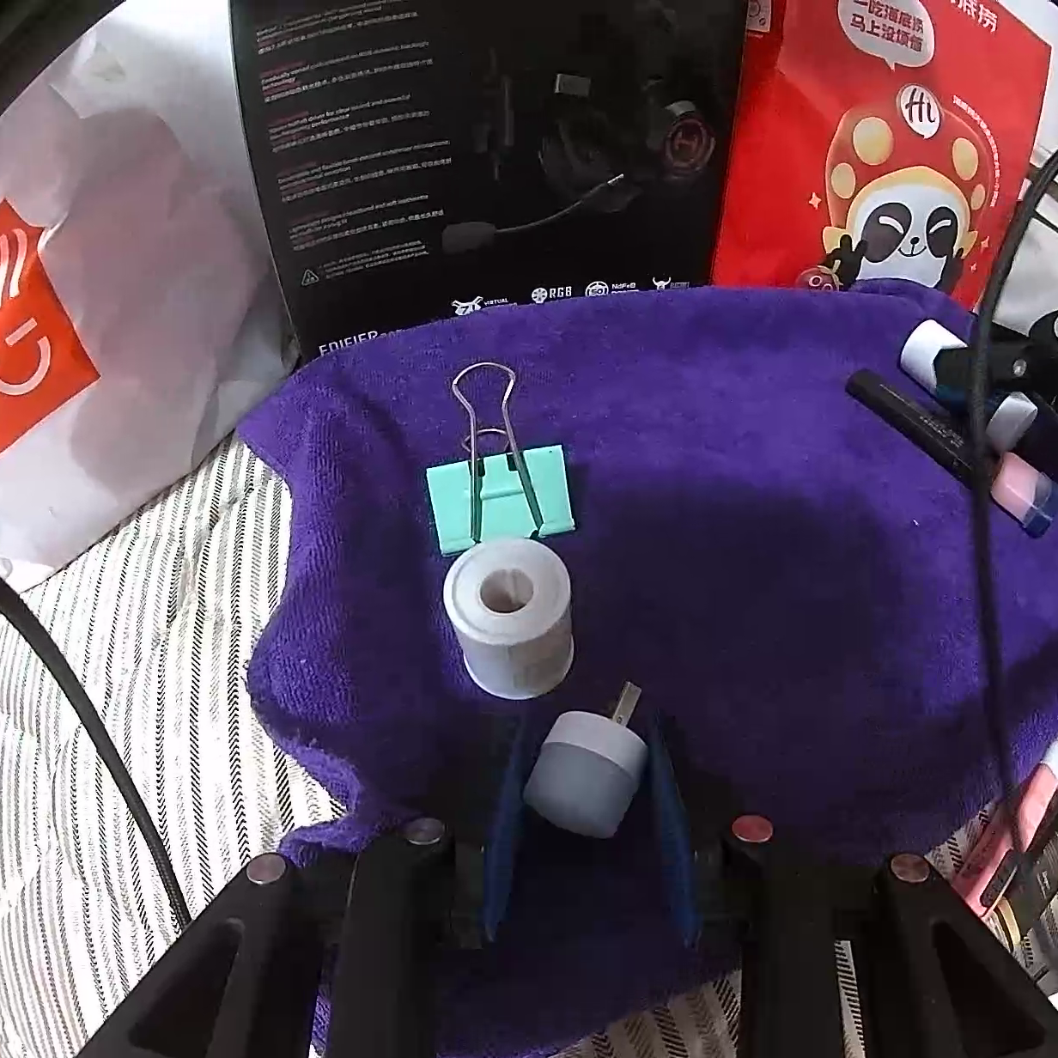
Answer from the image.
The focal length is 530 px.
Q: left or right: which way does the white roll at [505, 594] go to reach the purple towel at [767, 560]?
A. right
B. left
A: A
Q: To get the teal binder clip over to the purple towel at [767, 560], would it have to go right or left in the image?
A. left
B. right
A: B
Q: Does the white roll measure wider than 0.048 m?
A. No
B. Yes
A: A
